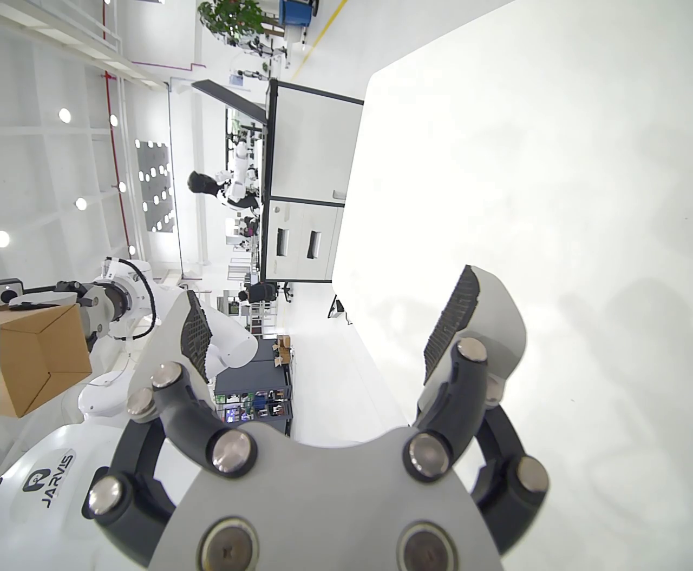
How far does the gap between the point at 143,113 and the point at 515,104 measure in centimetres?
770.8

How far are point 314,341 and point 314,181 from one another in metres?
2.95

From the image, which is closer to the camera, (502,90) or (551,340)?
(551,340)

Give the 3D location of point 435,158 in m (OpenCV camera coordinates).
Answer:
(0.160, -0.189, 0.396)

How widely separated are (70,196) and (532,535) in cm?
717.3

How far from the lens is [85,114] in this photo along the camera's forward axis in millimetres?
4823

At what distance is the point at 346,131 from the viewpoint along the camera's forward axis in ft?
2.99

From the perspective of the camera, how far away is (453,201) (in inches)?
14.17

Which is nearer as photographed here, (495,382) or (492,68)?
(495,382)

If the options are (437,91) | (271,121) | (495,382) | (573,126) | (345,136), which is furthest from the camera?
(345,136)

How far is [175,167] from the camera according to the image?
5.90 m

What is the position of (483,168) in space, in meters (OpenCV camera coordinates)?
(0.186, -0.136, 0.310)

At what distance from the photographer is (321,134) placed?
2.910 feet

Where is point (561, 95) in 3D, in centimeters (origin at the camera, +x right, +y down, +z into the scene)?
(21.5, -17.2, 21.8)

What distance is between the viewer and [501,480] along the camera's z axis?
0.07 m

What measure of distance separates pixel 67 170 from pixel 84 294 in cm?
675.5

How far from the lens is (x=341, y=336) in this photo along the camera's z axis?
2741mm

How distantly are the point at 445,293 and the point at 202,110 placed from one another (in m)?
7.00

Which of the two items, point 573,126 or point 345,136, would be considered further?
point 345,136

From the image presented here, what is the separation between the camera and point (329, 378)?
302.6 centimetres

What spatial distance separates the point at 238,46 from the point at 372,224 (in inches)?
259.53

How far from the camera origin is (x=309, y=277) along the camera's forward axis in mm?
1163

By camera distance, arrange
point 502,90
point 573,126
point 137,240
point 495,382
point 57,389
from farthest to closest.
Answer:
point 137,240 > point 502,90 > point 57,389 > point 573,126 > point 495,382
